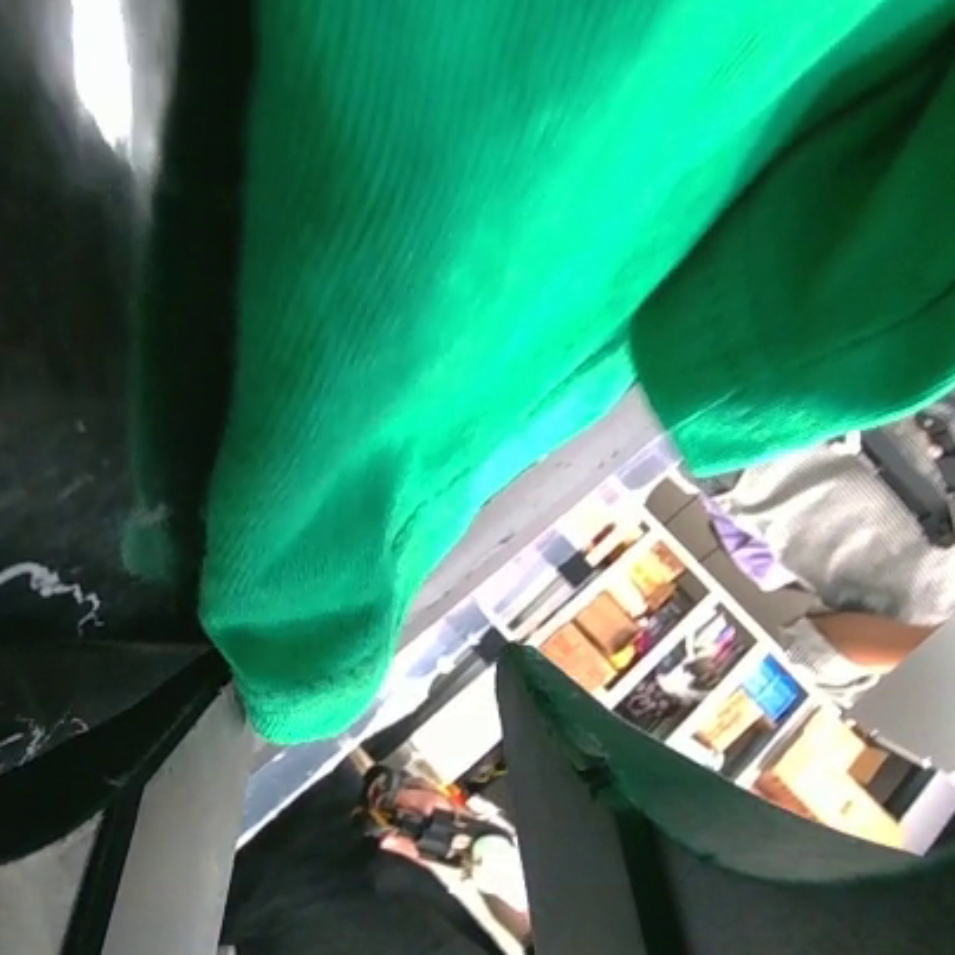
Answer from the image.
What lateral offset do the fingertips have to make up to be aligned with the green cloth at (767, 192)? 5.7 cm to the right
The green cloth at (767, 192): still ahead of the fingertips after they advance 7 cm in the direction they face? Yes or no? no
